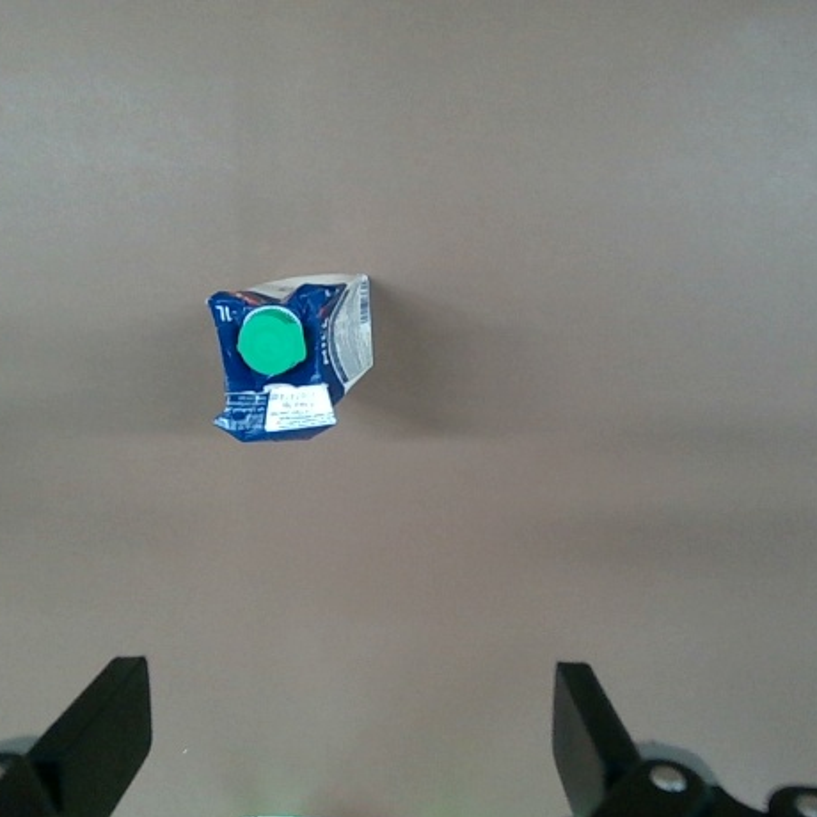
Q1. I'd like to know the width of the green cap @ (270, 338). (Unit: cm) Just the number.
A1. 3

